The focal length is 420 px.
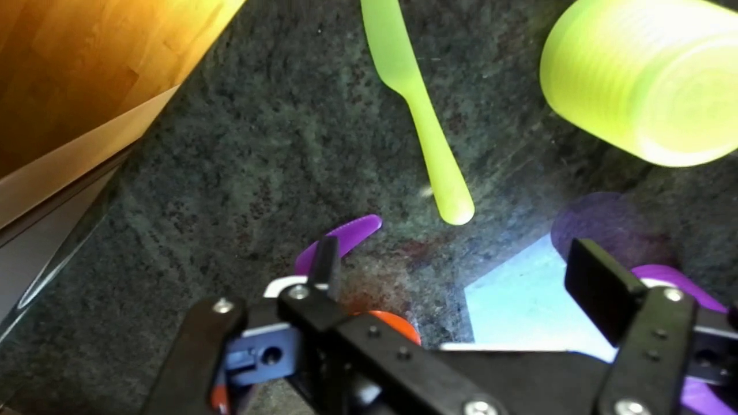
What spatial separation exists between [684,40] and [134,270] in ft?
1.18

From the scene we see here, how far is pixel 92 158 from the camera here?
743mm

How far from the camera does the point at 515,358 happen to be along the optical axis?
0.09 m

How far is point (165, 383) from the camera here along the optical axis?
8.3cm

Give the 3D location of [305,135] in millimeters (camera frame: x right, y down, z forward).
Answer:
(-41, -46, 263)

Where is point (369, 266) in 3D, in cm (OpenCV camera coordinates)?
(-0.2, 4.2, 31.1)

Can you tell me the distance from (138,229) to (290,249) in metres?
0.11

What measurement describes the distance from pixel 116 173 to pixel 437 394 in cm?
29.6

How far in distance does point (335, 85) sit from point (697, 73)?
0.555ft

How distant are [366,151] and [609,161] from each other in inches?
5.90

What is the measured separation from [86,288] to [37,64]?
1.19 metres

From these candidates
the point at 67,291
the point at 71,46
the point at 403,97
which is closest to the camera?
the point at 403,97

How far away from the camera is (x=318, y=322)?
3.92 inches

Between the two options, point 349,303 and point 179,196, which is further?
point 349,303

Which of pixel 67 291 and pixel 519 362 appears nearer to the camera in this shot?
pixel 519 362

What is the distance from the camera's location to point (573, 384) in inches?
3.36

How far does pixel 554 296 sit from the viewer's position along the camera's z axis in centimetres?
31.5

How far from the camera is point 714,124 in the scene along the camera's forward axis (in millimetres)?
162

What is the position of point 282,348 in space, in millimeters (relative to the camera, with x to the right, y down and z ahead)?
(-24, 38, 115)

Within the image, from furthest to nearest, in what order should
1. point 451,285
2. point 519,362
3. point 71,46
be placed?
point 71,46 > point 451,285 > point 519,362

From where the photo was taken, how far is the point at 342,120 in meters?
0.26

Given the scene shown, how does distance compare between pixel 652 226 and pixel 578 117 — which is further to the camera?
pixel 652 226

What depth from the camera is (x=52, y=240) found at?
23.54 inches
